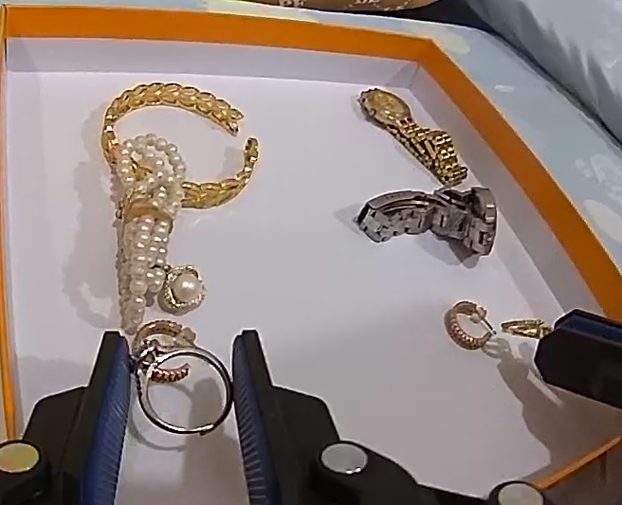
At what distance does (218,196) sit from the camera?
192mm

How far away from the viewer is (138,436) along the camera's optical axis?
133 mm

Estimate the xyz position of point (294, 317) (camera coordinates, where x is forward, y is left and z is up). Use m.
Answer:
(0.176, 0.005, -0.020)

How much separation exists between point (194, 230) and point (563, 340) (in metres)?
0.122

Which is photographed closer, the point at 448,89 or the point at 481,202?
the point at 481,202

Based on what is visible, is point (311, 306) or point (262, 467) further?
point (311, 306)

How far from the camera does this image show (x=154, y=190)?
0.171 meters

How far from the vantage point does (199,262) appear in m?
0.175

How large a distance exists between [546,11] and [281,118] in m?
0.266

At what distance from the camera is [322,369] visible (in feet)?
0.549

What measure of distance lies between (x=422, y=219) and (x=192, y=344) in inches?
4.15

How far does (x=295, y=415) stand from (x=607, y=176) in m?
0.297

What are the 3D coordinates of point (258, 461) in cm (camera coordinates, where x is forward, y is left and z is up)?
(8.6, 0.7, -3.2)

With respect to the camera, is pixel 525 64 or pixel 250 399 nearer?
pixel 250 399

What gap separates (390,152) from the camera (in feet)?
0.822

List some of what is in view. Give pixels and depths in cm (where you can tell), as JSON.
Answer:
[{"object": "gold braided bangle", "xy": [179, 144]}, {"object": "gold watch", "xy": [411, 133], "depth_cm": 25.5}, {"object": "silver ring", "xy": [184, 403]}, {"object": "pearl strand", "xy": [146, 234]}, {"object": "orange-rimmed tray", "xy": [8, 187]}, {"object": "small gold hoop earring", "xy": [162, 333]}]

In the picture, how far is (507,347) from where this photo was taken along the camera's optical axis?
0.199 meters

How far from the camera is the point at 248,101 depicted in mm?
236
